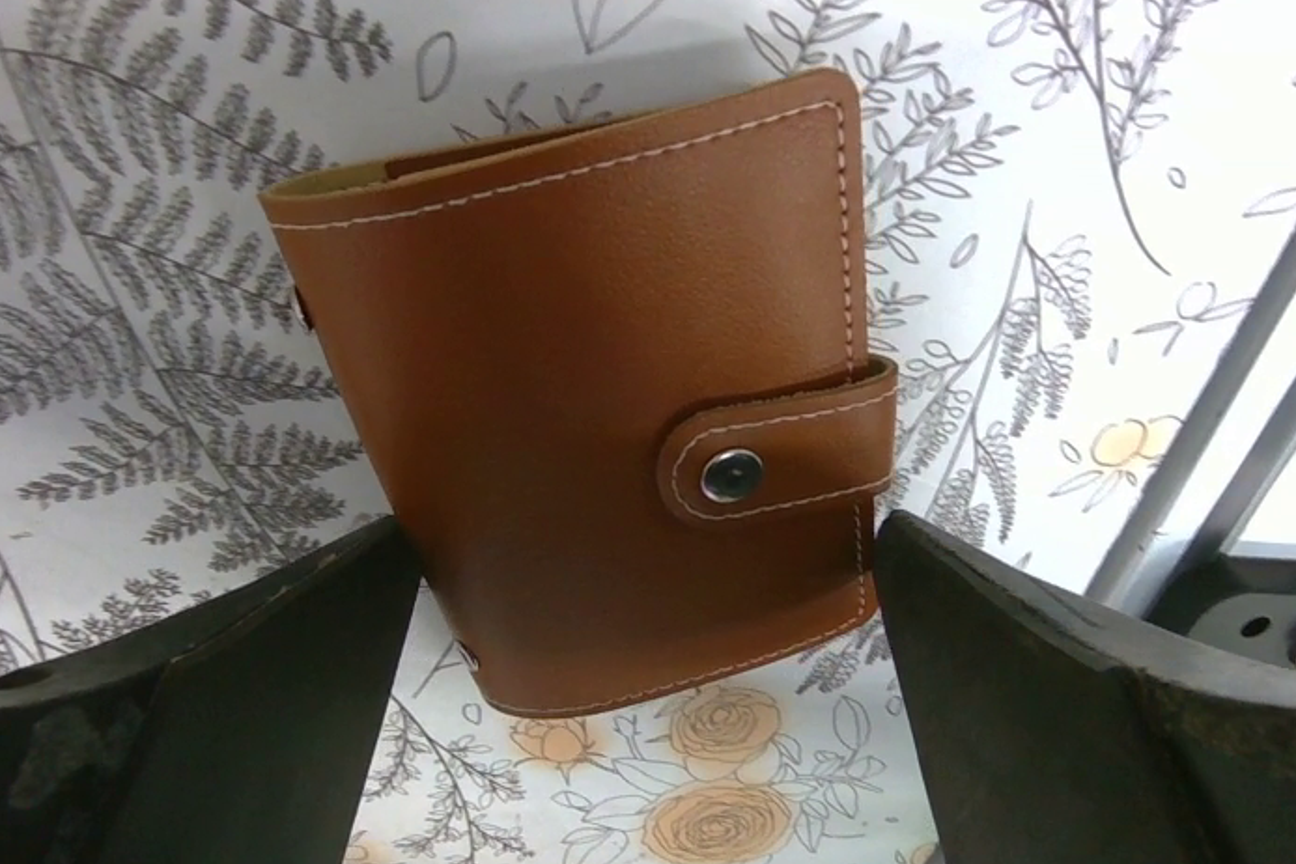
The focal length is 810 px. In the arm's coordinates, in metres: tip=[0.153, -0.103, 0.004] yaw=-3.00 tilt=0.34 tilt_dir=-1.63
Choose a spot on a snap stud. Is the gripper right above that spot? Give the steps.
Snap stud: pixel (734, 469)
Going straight down, the gripper lands at: (642, 529)
Offset right in the picture ≈ 0.013 m
Offset up in the picture ≈ 0.026 m
Picture right, in the arm's axes = (cos(yaw), sin(yaw)) = (cos(-3.00), sin(-3.00)) = (-0.990, -0.141)
Picture up, in the arm's axes = (-sin(yaw), cos(yaw)) = (0.141, -0.990)
Move = offset right × picture right + offset up × picture up = 0.013 × (-0.990, -0.141) + 0.026 × (0.141, -0.990) = (-0.009, -0.028) m
Goal = tip + move = (0.153, -0.103) + (-0.009, -0.028) = (0.144, -0.131) m
Distance to move = √((-0.009)² + (-0.028)²) = 0.029 m
Lined up (within 0.02 m)? 0.029 ≥ 0.02, so no
